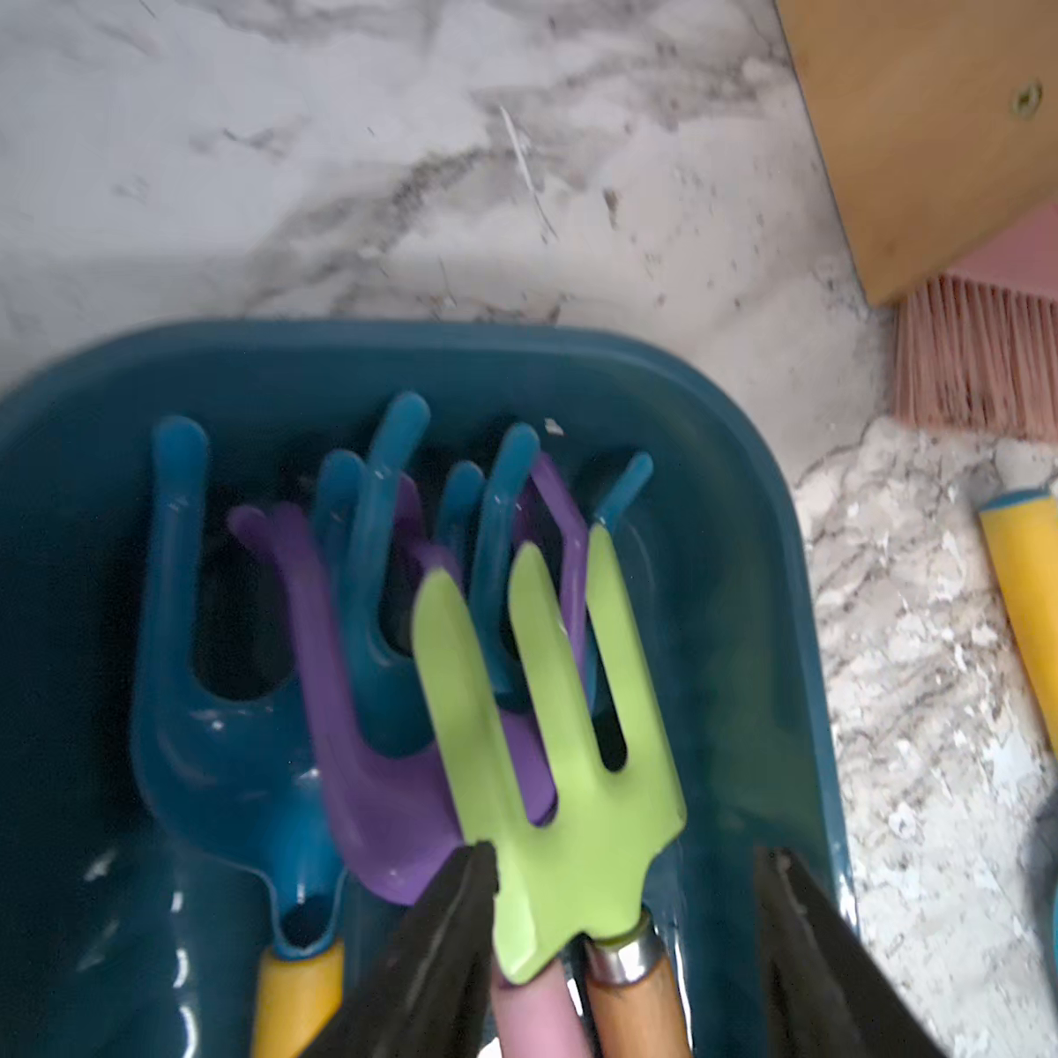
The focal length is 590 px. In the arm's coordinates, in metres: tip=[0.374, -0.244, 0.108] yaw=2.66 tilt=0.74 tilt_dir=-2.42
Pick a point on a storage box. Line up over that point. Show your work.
Storage box: at (39, 549)
Going straight down, the gripper lands at: (548, 802)
Offset right in the image ≈ -0.103 m
Offset up in the image ≈ 0.051 m
Image right, in the arm's axes = (cos(yaw), sin(yaw)) = (cos(2.66), sin(2.66)) = (-0.886, 0.463)
Image up, in the arm's axes = (-sin(yaw), cos(yaw)) = (-0.463, -0.886)
Move = offset right * image right + offset up * image up = -0.103 * (-0.886, 0.463) + 0.051 * (-0.463, -0.886) = (0.068, -0.093) m
New position = tip + move = (0.374, -0.244) + (0.068, -0.093) = (0.442, -0.337) m
Distance to move = sqrt(0.068^2 + (-0.093)^2) = 0.115 m
Lined up already (within 0.02 m)? 0.115 >= 0.02, so no
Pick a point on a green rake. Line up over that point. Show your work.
Green rake: at (554, 729)
Going straight down, the gripper lands at: (548, 802)
Offset right in the image ≈ 0.001 m
Offset up in the image ≈ 0.017 m
Image right, in the arm's axes = (cos(yaw), sin(yaw)) = (cos(2.66), sin(2.66)) = (-0.886, 0.463)
Image up, in the arm's axes = (-sin(yaw), cos(yaw)) = (-0.463, -0.886)
Move = offset right * image right + offset up * image up = 0.001 * (-0.886, 0.463) + 0.017 * (-0.463, -0.886) = (-0.009, -0.015) m
New position = tip + move = (0.374, -0.244) + (-0.009, -0.015) = (0.365, -0.259) m
Distance to move = sqrt((-0.009)^2 + (-0.015)^2) = 0.017 m
Lined up already (within 0.02 m)? 0.017 < 0.02, so yes
